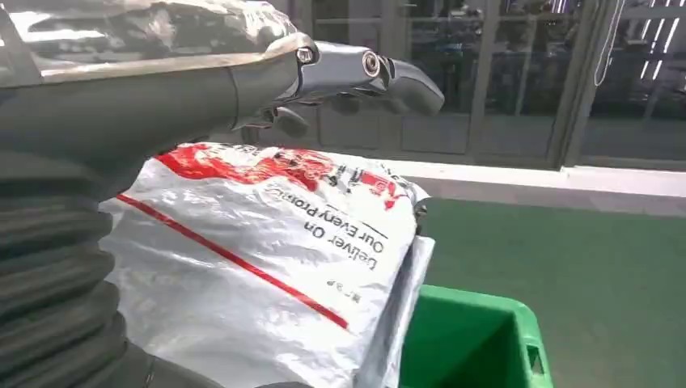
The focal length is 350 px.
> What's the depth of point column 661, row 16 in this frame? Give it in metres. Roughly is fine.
about 2.4 metres
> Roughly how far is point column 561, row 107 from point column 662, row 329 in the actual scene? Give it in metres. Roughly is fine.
about 2.8 metres
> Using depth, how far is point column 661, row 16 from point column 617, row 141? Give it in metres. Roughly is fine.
about 0.9 metres
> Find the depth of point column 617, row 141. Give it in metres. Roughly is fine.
about 2.8 metres
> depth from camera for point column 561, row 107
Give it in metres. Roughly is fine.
about 2.7 metres
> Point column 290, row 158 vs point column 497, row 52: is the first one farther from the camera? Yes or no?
no
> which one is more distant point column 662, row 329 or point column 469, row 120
point column 469, row 120
